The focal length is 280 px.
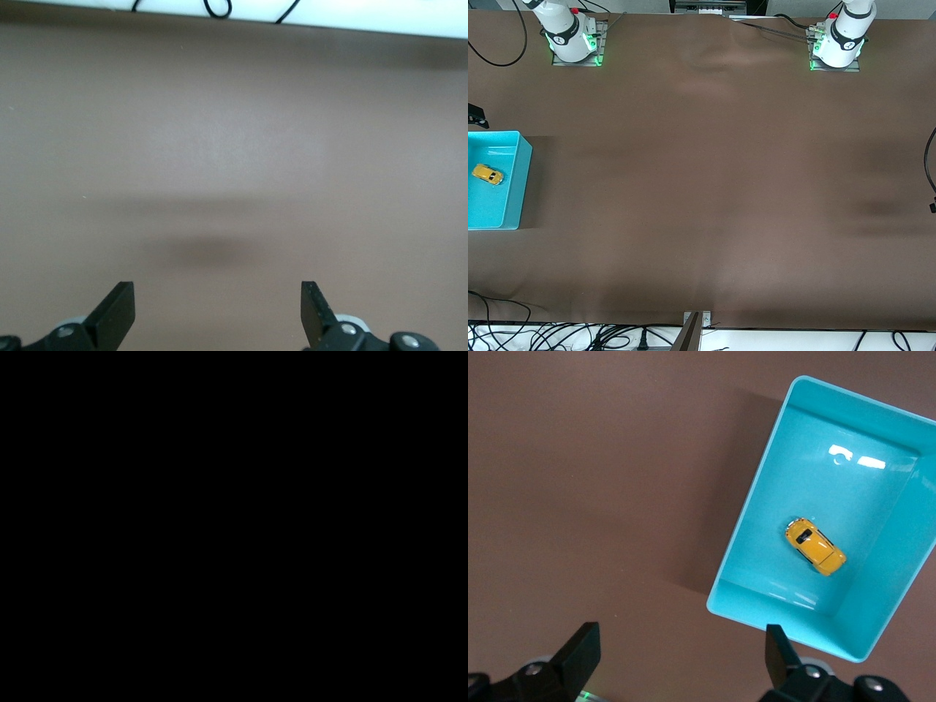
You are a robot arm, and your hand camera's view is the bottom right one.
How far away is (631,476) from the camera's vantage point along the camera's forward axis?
1.517 feet

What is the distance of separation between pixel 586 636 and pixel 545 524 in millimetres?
431

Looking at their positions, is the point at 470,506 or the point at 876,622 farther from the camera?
the point at 470,506

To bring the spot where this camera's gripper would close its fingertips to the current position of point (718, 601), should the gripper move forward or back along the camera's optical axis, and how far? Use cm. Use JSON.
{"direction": "forward", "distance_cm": 25.9}

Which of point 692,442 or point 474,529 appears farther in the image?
point 474,529

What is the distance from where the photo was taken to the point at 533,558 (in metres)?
0.515

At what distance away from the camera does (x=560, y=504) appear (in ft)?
1.589

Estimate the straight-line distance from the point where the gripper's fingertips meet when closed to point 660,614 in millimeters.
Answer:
379

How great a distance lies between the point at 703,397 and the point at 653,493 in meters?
0.169

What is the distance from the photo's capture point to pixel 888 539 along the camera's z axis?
43.1 centimetres

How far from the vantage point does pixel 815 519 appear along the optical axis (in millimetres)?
459

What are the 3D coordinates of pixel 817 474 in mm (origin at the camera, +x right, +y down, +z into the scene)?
(178, -82, 440)

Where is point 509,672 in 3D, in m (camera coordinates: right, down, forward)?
(-0.408, 0.303, 0.588)

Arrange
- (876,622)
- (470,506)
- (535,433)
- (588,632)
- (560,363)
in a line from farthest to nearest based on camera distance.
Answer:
(470,506) > (535,433) > (560,363) > (876,622) > (588,632)

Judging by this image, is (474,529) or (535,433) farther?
(474,529)

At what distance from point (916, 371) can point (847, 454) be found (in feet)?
0.451

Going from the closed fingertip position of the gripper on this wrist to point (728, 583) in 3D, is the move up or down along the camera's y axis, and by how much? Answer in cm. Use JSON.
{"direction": "down", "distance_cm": 3.5}

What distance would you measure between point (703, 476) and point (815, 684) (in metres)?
0.383

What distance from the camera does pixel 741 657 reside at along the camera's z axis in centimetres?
53.0

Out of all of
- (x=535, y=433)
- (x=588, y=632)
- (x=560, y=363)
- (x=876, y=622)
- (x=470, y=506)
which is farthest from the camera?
(x=470, y=506)

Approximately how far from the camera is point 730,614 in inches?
15.73

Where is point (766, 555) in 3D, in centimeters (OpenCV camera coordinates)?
(10.5, 4.7, 47.8)

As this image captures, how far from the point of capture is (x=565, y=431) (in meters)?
0.453

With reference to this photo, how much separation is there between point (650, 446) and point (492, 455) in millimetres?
273

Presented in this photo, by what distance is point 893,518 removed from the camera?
0.435m

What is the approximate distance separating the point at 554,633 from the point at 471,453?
1.172 feet

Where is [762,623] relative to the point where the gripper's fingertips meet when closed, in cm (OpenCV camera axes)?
(9.5, 7.8, 24.1)
